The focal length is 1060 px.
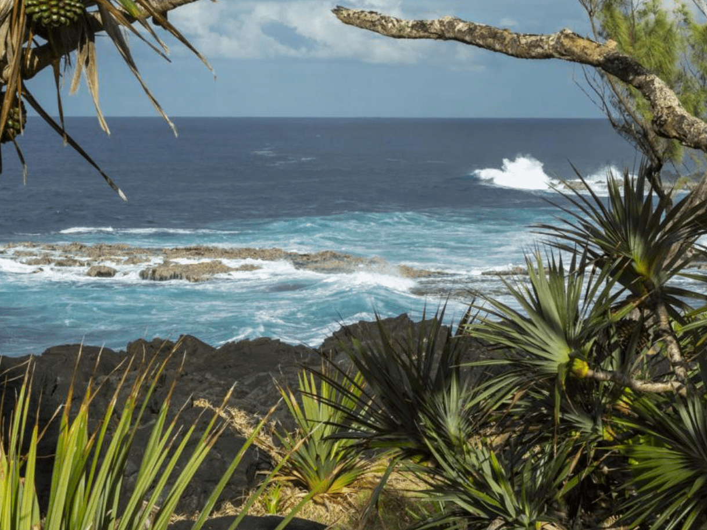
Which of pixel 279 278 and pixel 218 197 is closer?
pixel 279 278

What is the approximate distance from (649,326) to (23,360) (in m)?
10.7

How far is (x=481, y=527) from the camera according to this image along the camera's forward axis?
563cm

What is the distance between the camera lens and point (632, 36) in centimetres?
1543

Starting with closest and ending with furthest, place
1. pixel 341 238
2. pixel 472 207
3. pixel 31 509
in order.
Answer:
1. pixel 31 509
2. pixel 341 238
3. pixel 472 207

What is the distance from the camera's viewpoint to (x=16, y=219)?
1963 inches

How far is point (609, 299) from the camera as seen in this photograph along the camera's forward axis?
17.6 ft

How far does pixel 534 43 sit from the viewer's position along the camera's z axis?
3.83 meters

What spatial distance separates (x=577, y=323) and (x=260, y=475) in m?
5.64

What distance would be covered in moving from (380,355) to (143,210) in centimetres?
5143

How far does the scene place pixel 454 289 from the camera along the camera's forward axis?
27.3 meters

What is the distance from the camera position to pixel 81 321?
27879 millimetres

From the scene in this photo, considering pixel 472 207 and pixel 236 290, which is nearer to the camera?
pixel 236 290

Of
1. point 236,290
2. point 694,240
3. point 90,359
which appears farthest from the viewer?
point 236,290

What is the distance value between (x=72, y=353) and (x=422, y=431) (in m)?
10.9

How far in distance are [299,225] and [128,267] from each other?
555 inches

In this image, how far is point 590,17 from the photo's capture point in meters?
15.6

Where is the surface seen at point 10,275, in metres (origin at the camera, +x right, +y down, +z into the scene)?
(-11.10, 0.31, 35.01)

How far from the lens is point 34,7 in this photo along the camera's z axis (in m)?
3.23

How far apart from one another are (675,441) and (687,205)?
4.15 feet

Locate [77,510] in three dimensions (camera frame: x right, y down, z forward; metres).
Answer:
(-0.62, 0.55, 2.44)

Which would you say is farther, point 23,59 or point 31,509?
point 23,59

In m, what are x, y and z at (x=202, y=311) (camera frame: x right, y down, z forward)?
(-3.97, 1.20, 28.23)
